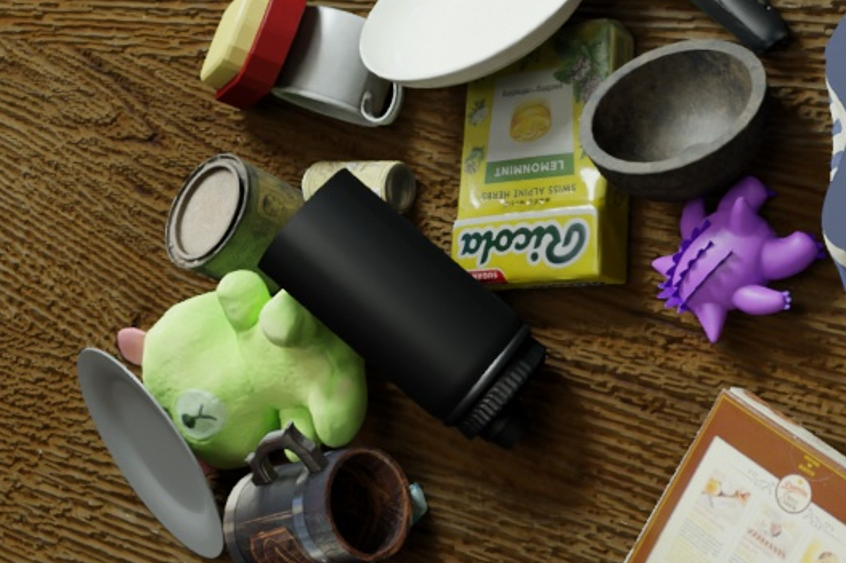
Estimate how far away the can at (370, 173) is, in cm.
108.0
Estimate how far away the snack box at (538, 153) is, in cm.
99.2
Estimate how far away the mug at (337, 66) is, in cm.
107.9
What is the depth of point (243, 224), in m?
1.060
